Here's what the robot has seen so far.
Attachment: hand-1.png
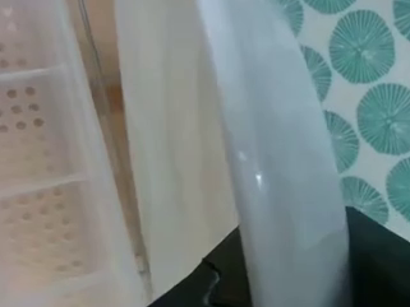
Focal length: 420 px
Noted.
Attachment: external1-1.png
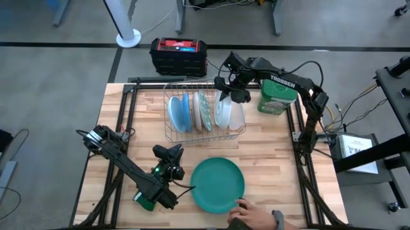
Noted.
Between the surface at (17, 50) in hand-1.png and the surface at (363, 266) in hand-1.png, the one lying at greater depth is the surface at (17, 50) in hand-1.png.
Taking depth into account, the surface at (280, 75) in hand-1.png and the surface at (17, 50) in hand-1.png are 214 mm apart.
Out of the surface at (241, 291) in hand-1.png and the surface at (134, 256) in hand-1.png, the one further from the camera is the surface at (134, 256) in hand-1.png.
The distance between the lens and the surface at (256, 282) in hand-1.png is 68 mm.
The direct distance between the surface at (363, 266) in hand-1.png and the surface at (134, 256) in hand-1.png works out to 229 mm.
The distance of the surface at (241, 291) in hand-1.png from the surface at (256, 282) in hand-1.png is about 4 mm.
